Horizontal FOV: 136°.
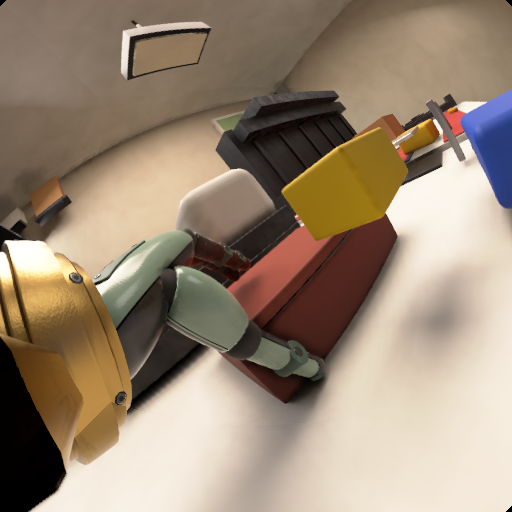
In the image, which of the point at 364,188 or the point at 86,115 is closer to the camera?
the point at 364,188

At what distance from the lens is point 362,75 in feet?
7.793

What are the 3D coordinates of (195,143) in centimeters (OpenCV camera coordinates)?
(-90.7, -168.7, 284.5)

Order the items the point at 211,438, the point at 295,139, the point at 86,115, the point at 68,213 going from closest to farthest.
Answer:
the point at 211,438, the point at 295,139, the point at 86,115, the point at 68,213

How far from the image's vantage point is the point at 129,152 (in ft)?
7.848

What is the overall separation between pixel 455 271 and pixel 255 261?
10.10 inches

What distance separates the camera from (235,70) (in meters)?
2.434

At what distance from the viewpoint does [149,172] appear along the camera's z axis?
2.481 meters

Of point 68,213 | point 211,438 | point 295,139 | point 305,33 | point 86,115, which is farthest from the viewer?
point 305,33

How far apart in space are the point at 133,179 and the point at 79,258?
1211 mm

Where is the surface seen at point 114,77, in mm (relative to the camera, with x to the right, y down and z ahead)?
(-1456, -1837, 1324)

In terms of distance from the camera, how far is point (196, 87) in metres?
2.359

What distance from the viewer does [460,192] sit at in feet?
0.460

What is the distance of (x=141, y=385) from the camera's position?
213 mm

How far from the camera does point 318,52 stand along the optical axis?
2524mm

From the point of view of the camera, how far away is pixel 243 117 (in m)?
1.117

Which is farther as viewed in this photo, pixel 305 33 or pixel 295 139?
pixel 305 33

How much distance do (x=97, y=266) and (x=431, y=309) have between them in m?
2.729

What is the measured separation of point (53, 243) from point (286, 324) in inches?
117.62

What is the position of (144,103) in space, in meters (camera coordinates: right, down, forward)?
(-1.428, -1.953, 2.015)

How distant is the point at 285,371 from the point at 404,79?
4035mm

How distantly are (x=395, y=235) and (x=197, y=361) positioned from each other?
263mm

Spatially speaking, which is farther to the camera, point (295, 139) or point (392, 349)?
point (295, 139)
